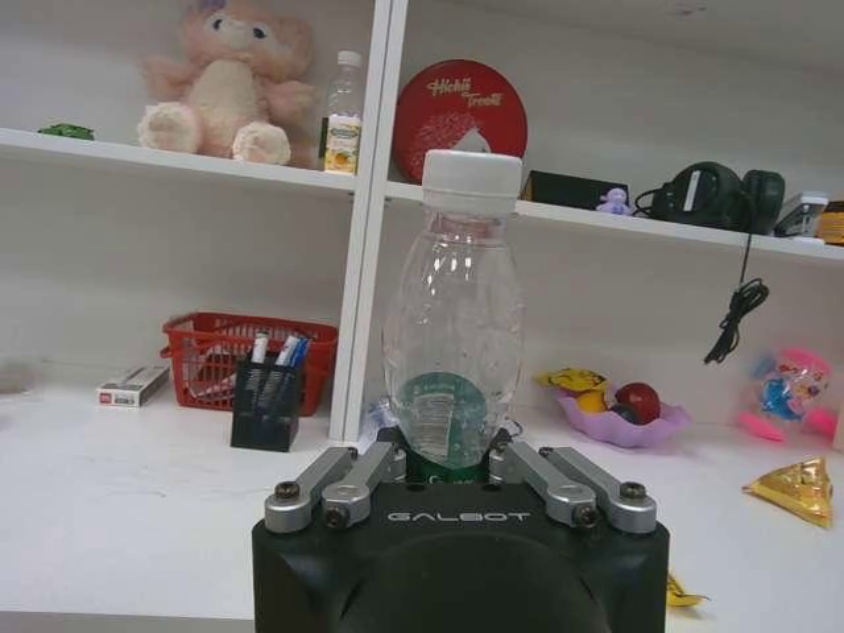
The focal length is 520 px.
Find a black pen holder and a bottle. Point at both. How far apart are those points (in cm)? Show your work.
Black pen holder: at (268, 389), depth ≈ 61.7 cm
Bottle: at (344, 118), depth ≈ 67.0 cm
Offset in the image plane ≈ 35.7 cm
Depth offset = 67.0 − 61.7 = 5.3 cm
Total distance = √(offset in the image plane² + depth offset²) = √(35.7² + 5.3²) = 36.1 cm
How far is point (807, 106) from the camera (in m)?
0.923
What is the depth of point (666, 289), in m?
0.952
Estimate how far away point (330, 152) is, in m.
0.676
